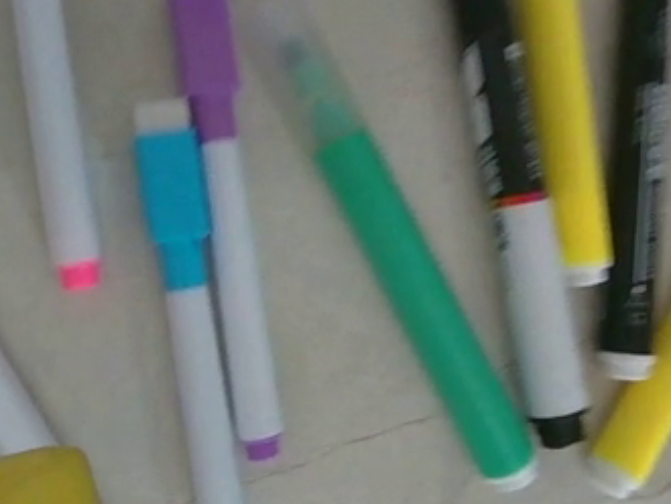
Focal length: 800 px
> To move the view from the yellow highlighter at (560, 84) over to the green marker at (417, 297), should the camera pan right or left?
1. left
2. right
1.
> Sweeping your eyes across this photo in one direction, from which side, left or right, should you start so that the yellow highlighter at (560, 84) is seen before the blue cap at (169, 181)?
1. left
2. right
2.
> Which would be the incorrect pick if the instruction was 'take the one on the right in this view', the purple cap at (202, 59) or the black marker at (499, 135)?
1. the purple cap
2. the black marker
1.
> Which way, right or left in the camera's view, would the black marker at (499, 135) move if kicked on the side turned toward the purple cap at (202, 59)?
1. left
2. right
2.
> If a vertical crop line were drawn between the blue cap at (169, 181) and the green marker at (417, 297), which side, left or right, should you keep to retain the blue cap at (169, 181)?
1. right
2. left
2.
